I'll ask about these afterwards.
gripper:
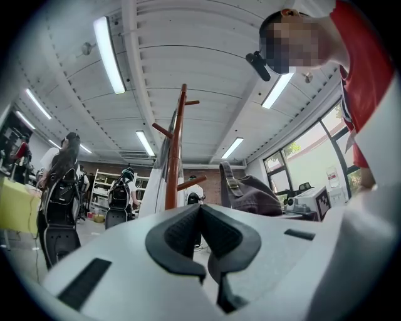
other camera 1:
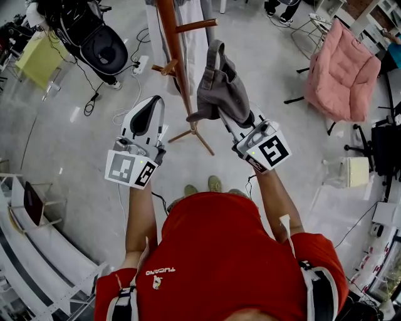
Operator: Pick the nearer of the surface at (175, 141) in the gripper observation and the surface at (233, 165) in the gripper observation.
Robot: surface at (175, 141) in the gripper observation
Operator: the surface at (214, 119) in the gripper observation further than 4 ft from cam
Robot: yes
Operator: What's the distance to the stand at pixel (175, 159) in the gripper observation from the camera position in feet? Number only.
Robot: 1.0
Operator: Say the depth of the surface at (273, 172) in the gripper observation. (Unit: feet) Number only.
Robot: 10.9
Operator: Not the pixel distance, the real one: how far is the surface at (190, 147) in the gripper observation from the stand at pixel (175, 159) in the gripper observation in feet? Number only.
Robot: 10.2
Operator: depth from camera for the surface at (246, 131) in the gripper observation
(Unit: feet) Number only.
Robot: 8.8
